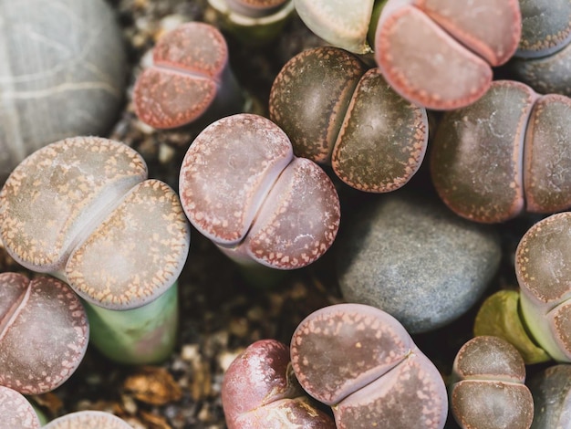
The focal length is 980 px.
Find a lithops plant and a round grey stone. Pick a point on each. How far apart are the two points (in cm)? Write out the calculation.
Lithops plant: at (257, 193), depth ≈ 13.8 cm
Round grey stone: at (416, 260), depth ≈ 15.1 cm
Offset across the image ≈ 2.6 cm
Depth offset = 15.1 - 13.8 = 1.3 cm
Straight-line distance = √(offset across the image² + depth offset²) = √(2.6² + 1.3²) = 2.9 cm
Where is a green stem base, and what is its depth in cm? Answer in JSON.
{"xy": [136, 330], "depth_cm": 15.3}
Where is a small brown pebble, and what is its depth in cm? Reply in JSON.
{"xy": [152, 386], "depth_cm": 16.4}
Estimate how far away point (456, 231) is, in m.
0.15
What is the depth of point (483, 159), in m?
0.15
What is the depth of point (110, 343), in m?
0.16
